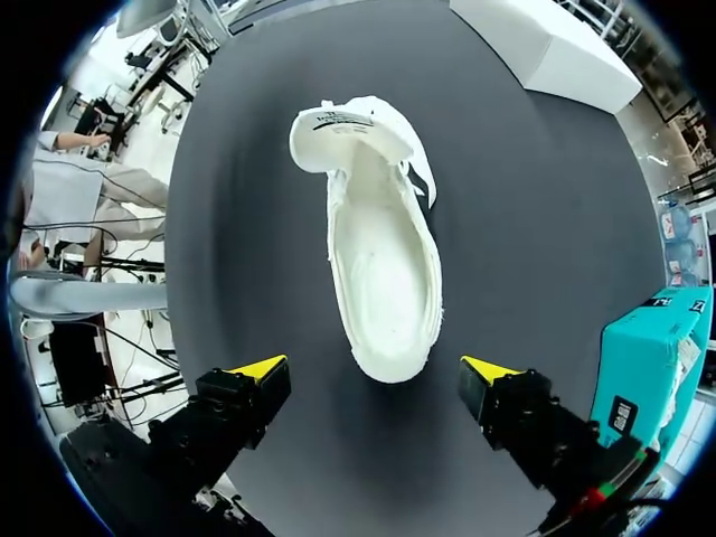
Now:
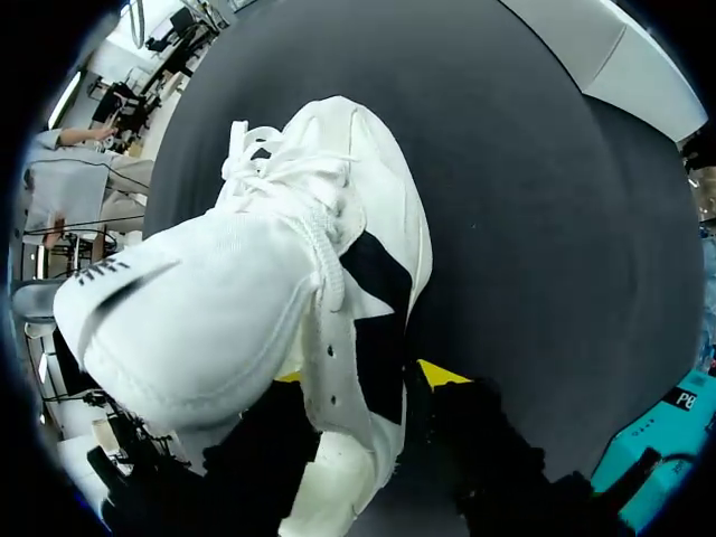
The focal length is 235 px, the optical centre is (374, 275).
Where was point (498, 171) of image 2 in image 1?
[467, 140]
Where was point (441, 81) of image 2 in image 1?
[426, 88]
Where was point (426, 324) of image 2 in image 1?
[437, 227]
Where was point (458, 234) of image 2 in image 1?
[447, 174]
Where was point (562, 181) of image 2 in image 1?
[509, 143]
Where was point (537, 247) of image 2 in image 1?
[497, 180]
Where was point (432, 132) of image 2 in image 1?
[424, 119]
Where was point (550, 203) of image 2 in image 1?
[502, 155]
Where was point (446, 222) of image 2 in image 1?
[440, 168]
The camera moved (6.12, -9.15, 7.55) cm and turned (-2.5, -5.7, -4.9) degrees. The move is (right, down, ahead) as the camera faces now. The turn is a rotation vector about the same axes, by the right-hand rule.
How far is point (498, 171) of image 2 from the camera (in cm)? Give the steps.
Match in image 1: (467, 140)
Lens distortion: too large to triangulate
Depth ≈ 15.2 cm
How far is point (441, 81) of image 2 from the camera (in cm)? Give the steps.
Match in image 1: (426, 88)
Lens distortion: too large to triangulate
Depth ≈ 15.9 cm
